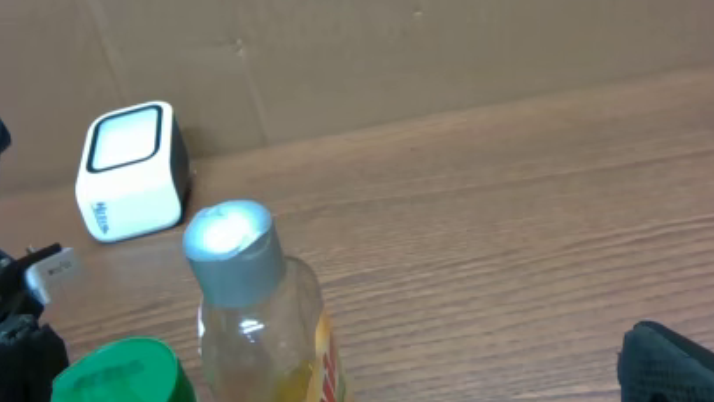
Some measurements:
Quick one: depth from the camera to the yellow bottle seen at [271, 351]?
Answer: 19.4 centimeters.
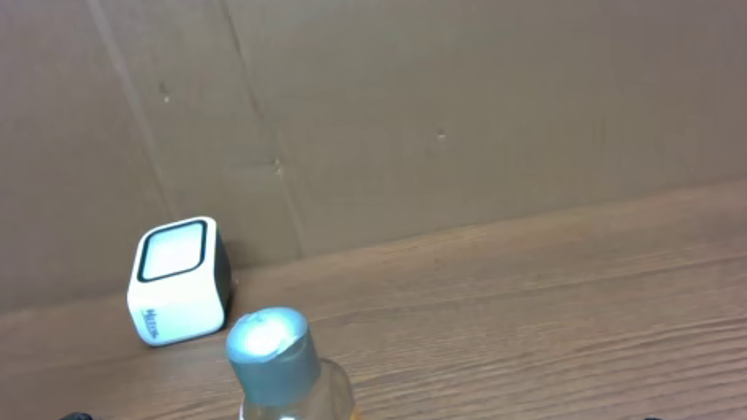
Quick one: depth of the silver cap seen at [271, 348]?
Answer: 18.3 centimeters.
